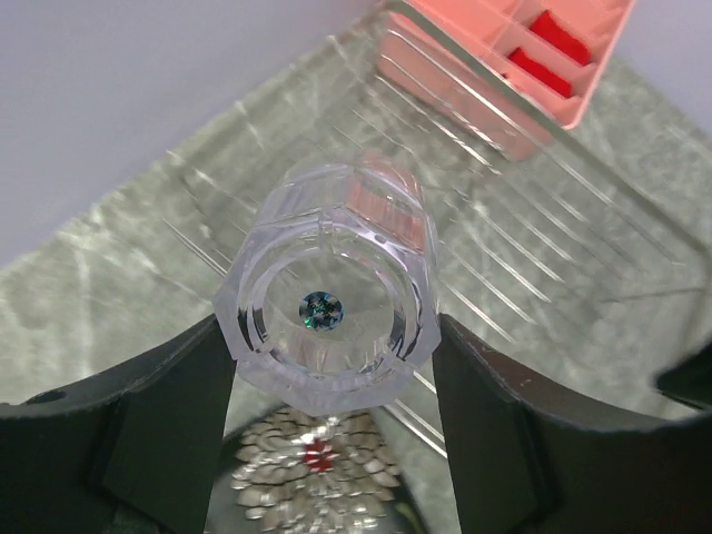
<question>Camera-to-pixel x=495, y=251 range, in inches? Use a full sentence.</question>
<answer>Pixel x=495, y=251 sits 18.9 inches from the camera.</answer>
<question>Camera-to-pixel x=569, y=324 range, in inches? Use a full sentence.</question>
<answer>Pixel x=569, y=324 sits 18.7 inches from the camera.</answer>
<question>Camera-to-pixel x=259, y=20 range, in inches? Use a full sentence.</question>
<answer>Pixel x=259, y=20 sits 15.9 inches from the camera.</answer>
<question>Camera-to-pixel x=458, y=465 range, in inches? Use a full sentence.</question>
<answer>Pixel x=458, y=465 sits 4.3 inches from the camera.</answer>
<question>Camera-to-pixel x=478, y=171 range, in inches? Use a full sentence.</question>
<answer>Pixel x=478, y=171 sits 20.0 inches from the camera.</answer>
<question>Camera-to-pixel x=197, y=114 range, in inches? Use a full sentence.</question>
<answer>Pixel x=197, y=114 sits 16.8 inches from the camera.</answer>
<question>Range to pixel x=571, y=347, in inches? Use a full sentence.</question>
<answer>Pixel x=571, y=347 sits 18.3 inches from the camera.</answer>
